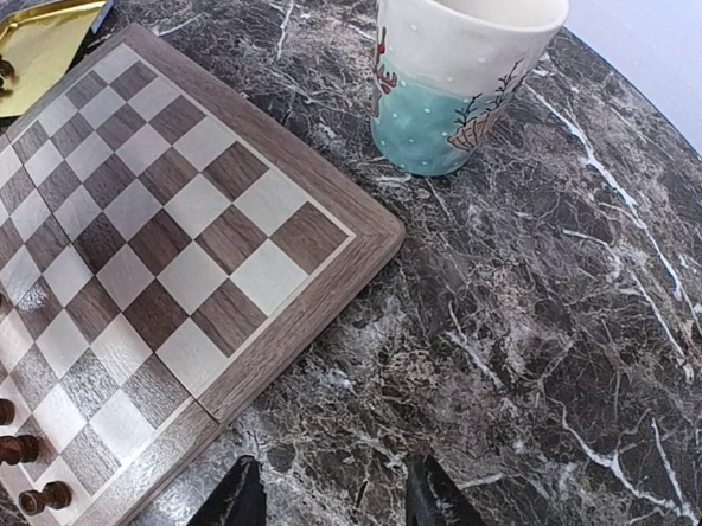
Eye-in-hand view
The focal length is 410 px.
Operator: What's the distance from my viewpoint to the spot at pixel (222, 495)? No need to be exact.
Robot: 7 cm
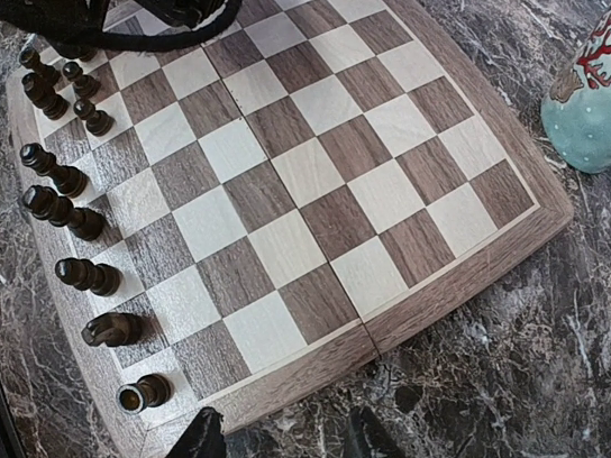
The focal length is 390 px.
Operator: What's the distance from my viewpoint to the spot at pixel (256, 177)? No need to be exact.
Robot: 20 cm
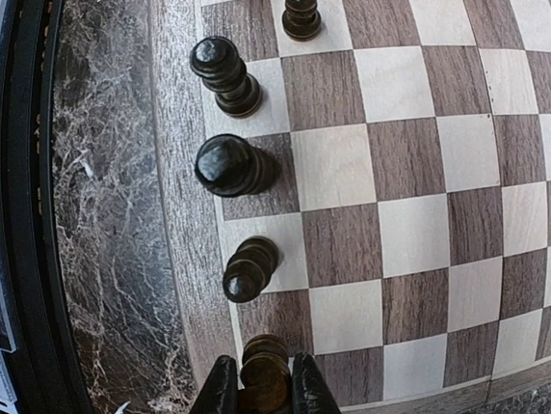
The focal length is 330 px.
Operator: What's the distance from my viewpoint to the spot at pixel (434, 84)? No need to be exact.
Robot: 12 cm
